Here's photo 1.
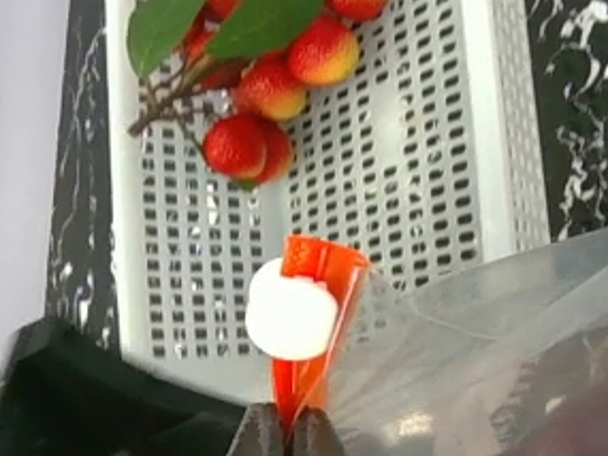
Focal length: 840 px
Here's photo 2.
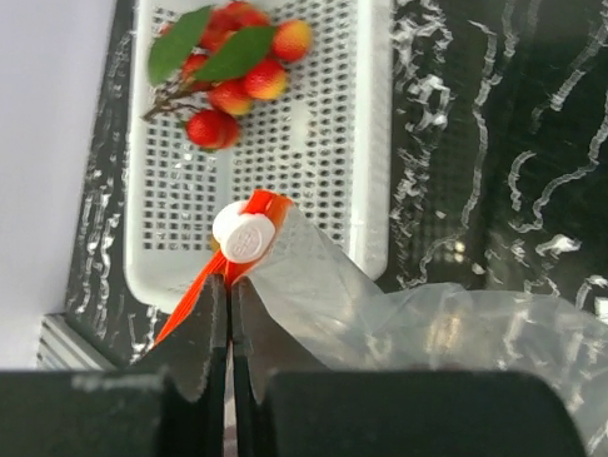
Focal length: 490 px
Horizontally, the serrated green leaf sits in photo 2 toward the left.
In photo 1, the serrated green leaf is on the left.
